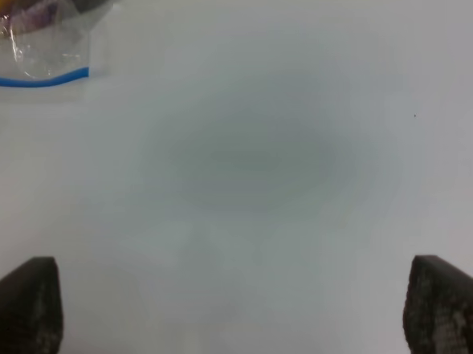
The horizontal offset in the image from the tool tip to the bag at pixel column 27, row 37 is 0.19m left.
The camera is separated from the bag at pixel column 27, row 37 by 0.48m.
